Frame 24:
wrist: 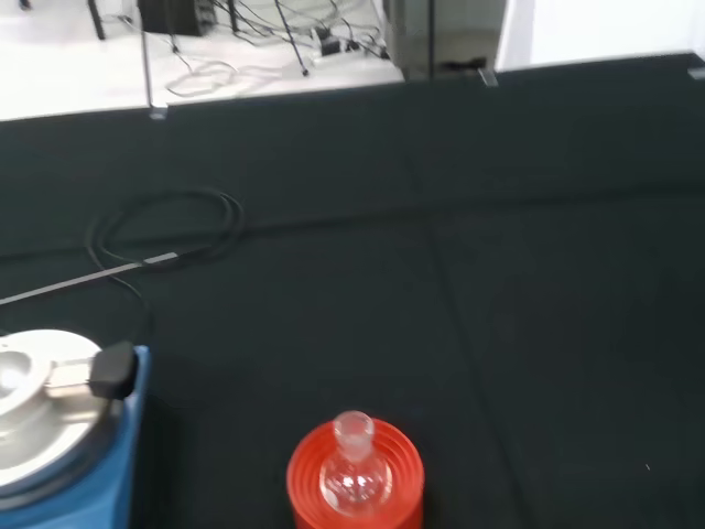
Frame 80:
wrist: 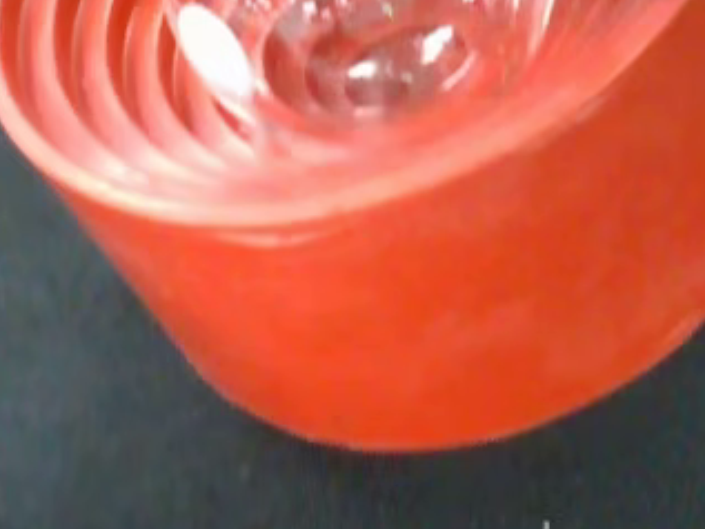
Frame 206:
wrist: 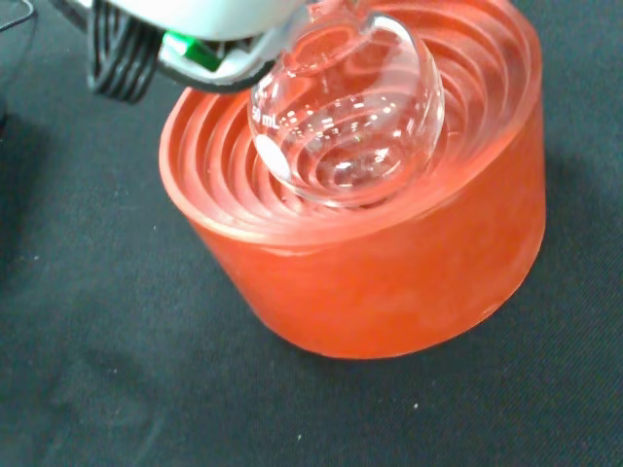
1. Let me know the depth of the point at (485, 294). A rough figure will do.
approximately 14 centimetres
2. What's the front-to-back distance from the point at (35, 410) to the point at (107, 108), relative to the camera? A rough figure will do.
approximately 10 centimetres
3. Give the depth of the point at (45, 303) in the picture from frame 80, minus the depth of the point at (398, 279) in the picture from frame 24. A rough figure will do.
-49 centimetres
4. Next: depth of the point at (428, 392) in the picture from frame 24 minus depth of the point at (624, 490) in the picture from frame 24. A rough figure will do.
approximately 8 centimetres
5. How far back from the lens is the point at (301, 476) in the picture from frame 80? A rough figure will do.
approximately 18 centimetres
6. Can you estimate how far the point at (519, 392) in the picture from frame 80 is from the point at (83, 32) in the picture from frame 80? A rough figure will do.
approximately 7 centimetres
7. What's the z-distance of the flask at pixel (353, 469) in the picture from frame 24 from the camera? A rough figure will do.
approximately 46 centimetres
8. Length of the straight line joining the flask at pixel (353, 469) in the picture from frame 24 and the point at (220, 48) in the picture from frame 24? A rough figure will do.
approximately 271 centimetres
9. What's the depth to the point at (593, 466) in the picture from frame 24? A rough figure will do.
approximately 52 centimetres
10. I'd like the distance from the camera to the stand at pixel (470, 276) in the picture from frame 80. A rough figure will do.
approximately 14 centimetres
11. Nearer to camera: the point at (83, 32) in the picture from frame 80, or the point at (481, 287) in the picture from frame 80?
the point at (481, 287) in the picture from frame 80
